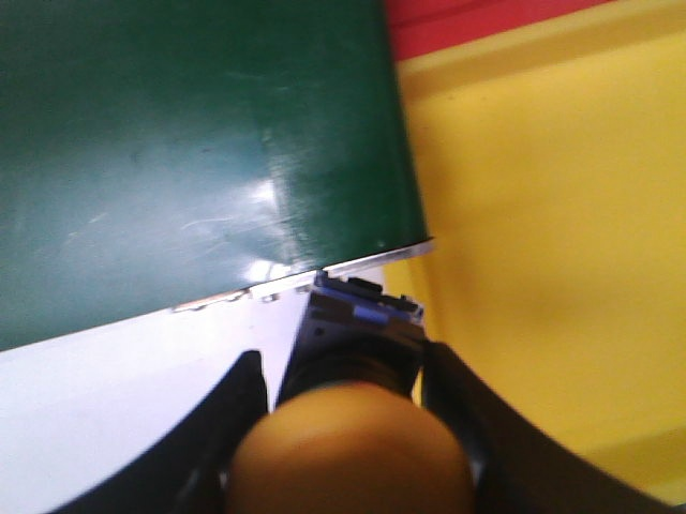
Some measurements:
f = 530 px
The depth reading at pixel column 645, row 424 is 12 inches.
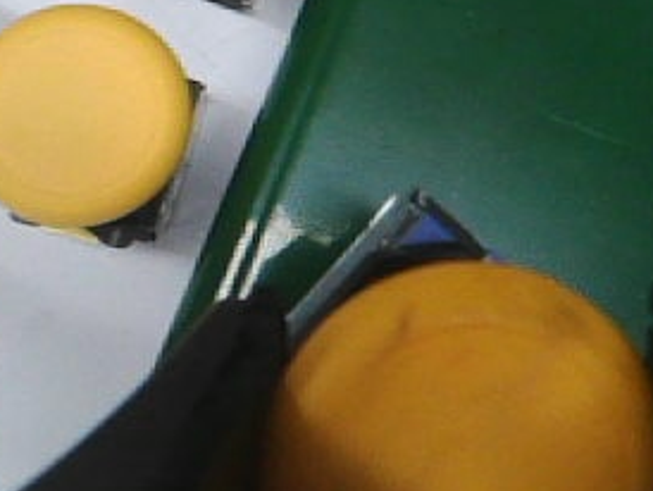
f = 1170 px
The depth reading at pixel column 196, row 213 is 11 inches.
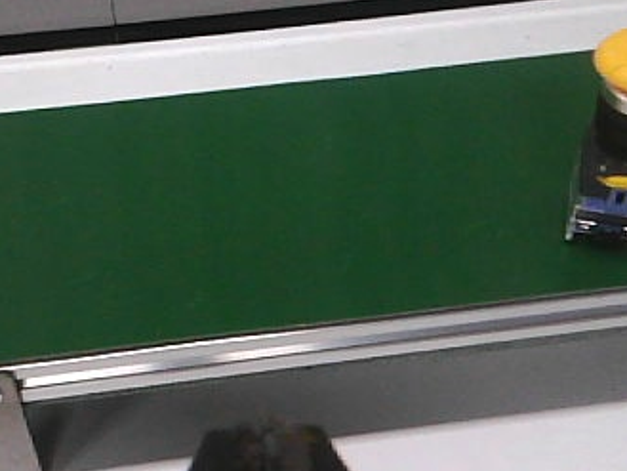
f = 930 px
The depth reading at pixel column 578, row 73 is 17 inches.
